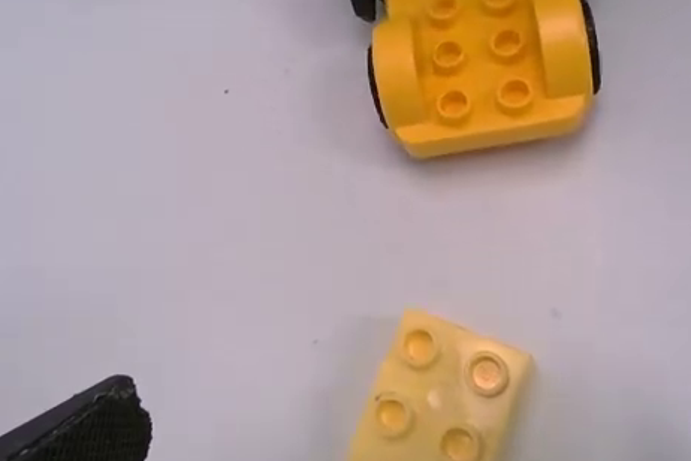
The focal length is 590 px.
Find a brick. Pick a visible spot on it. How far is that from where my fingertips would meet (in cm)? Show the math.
Where the fingertips would meet: at (419, 412), depth ≈ 9.5 cm
Brick: at (438, 431), depth ≈ 12.8 cm
Ahead = object depth - fingertip depth = 12.8 - 9.5 = 3.3 cm
Right of the fingertips ≈ 0.4 cm
Down from the fingertips ≈ 1.7 cm
Straight-line distance = √(ahead² + right² + down²) = √(3.3² + 0.4² + 1.7²) = 3.7 cm
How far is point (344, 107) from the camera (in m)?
0.191
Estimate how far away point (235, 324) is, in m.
0.172
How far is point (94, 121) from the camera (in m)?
0.215
